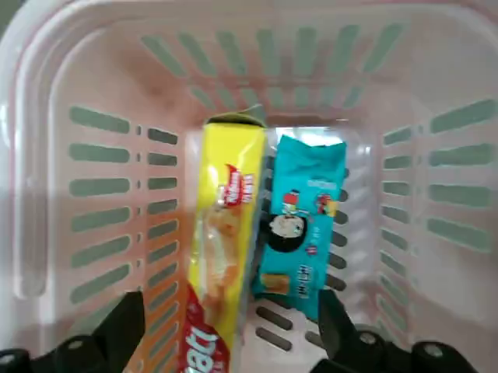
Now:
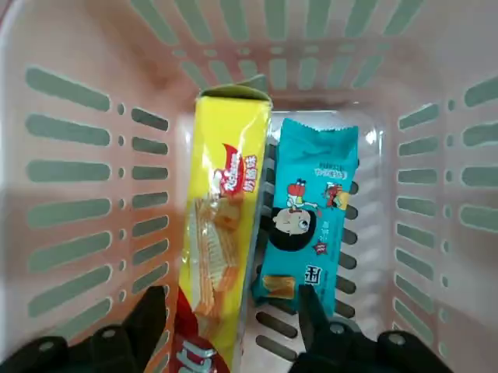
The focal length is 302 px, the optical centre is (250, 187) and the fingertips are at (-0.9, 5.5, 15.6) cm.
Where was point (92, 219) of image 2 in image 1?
[116, 225]
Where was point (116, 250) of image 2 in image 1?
[134, 251]
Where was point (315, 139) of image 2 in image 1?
[308, 153]
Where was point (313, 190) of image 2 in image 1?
[305, 199]
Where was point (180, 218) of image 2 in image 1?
[189, 222]
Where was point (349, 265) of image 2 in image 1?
[339, 265]
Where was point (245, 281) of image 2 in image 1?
[244, 278]
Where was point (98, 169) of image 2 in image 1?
[120, 183]
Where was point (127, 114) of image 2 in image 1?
[143, 134]
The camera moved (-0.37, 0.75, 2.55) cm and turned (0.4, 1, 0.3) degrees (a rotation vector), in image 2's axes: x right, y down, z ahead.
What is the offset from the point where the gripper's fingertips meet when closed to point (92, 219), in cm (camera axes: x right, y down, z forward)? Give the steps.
Same point in image 1: (116, 225)
Lens distortion: small
With the camera's turn undone = (116, 225) rotated by (-0.4, -1, -0.3) degrees = (110, 228)
Disparity in x = 110 − 92 = 18 px
Pixels from centre = 110 − 250 = -140 px
Depth = (focal length × move right − pixels from centre × move ahead) / disparity = (302 × (-0.37) − (-140) × 2.55) / 18 = (-111.74 − (-357)) / 18 = 245.26 / 18 = 13.6 cm
Right of the camera = (x − centre x) × depth / focal length = (92 − 250) × 13.6 / 302 = -7.1 cm
Down from the camera = (y − centre y) × depth / focal length = (219 − 187) × 13.6 / 302 = 1.4 cm
Offset = (right, down, depth) − fingertips = (-7.1, 1.4, 13.6) − (-0.9, 5.5, 15.6) = (-6.2, -4.1, -2.0) cm
Between the fingers? no
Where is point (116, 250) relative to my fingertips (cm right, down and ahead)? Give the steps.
Same point in image 1: (134, 251)
Lens distortion: small
With the camera's turn undone = (134, 251) rotated by (-0.4, -1, -0.3) degrees = (128, 254)
Disparity in x = 128 − 116 = 12 px
Pixels from centre = 128 − 250 = -122 px
Depth = (focal length × move right − pixels from centre × move ahead) / disparity = (302 × (-0.37) − (-122) × 2.55) / 12 = (-111.74 − (-311.1)) / 12 = 199.36 / 12 = 16.6 cm
Right of the camera = (x − centre x) × depth / focal length = (116 − 250) × 16.6 / 302 = -7.4 cm
Down from the camera = (y − centre y) × depth / focal length = (250 − 187) × 16.6 / 302 = 3.5 cm
Offset = (right, down, depth) − fingertips = (-7.4, 3.5, 16.6) − (-0.9, 5.5, 15.6) = (-6.5, -2.0, 1.0) cm
Between the fingers? no
